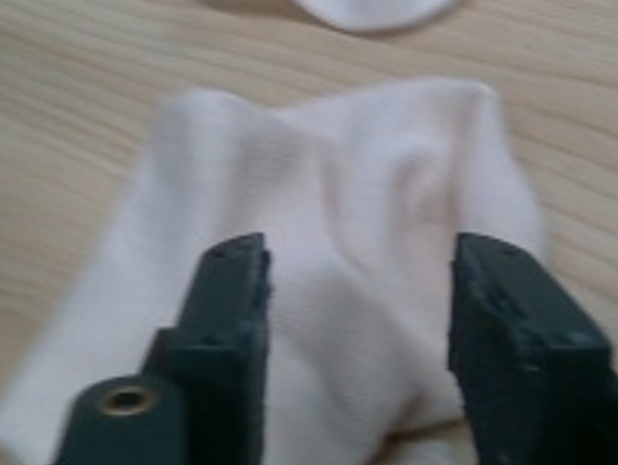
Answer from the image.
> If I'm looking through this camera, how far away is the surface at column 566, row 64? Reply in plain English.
0.17 m from the camera.
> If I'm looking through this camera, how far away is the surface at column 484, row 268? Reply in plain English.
0.09 m from the camera.
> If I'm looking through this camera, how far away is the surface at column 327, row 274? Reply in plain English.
0.12 m from the camera.
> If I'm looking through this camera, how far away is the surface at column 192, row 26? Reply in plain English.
0.21 m from the camera.
